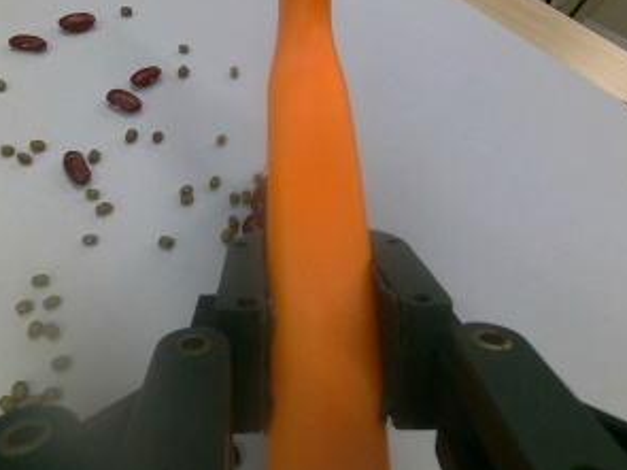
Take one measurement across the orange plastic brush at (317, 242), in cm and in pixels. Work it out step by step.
Physical size ≈ 1.9 cm
Endpoints: (268, 242), (368, 242)
Size in pixels = 368 − 268 = 100 px
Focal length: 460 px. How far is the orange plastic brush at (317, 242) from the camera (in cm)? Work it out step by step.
Depth = focal length × physical size ÷ size in pixels = 460 × 1.9 ÷ 100 = 8.7 cm
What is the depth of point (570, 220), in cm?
20.7
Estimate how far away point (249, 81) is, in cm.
21.4
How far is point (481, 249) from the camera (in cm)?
19.0
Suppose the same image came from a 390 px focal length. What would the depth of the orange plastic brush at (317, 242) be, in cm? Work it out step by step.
Depth = focal length × physical size ÷ size in pixels = 390 × 1.9 ÷ 100 = 7.4 cm
